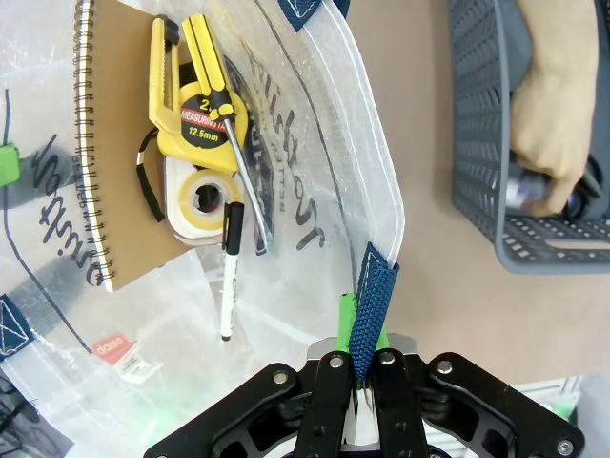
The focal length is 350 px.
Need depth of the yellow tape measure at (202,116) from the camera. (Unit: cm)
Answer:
Close to 19.3 cm.
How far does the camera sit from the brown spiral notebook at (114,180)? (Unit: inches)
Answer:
Looks like 7.5 in.
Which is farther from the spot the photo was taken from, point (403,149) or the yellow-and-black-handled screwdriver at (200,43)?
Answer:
The more distant is point (403,149).
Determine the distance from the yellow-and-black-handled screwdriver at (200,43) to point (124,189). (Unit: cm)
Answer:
About 10.2 cm.
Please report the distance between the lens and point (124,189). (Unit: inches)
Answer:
Approximately 7.9 in.
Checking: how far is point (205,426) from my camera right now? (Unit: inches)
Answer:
Roughly 3.1 in from the viewpoint.
